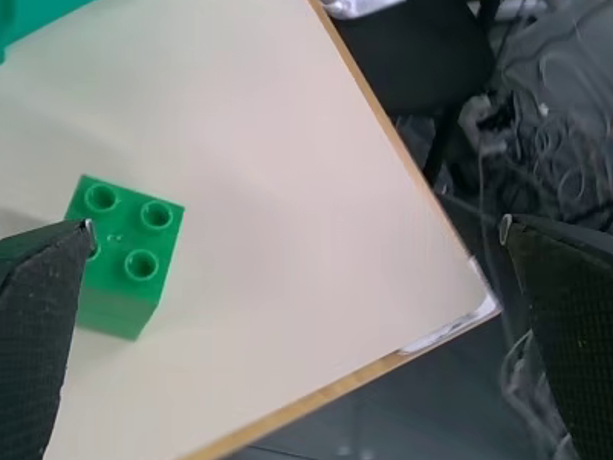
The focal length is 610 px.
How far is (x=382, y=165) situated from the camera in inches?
12.01

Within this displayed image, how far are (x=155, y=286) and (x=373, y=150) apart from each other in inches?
6.33

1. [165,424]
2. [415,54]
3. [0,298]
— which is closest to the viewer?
[0,298]

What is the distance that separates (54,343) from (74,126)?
184 millimetres

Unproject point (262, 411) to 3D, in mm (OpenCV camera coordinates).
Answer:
(-17, 67, 228)

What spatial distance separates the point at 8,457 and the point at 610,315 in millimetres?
74

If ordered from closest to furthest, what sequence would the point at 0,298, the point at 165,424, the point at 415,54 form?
the point at 0,298 < the point at 165,424 < the point at 415,54

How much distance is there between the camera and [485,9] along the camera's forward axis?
1.034 m

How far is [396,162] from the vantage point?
309mm

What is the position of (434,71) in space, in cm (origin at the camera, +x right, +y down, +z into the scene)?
(20.2, -25.1, 94.8)

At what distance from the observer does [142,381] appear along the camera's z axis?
214mm

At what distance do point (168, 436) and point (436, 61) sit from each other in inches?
34.00

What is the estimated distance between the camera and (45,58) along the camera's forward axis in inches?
10.11

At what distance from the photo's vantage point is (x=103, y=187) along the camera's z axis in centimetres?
18.3

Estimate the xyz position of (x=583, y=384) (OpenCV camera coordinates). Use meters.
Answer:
(0.037, 0.021, 0.084)

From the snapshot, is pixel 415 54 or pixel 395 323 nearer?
pixel 395 323

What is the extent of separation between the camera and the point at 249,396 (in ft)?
0.750

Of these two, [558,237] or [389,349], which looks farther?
[389,349]

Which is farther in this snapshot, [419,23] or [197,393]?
[419,23]

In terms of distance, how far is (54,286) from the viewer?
0.086 metres

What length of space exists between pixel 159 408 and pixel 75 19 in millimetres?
181

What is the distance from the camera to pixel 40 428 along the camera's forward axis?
0.080 metres
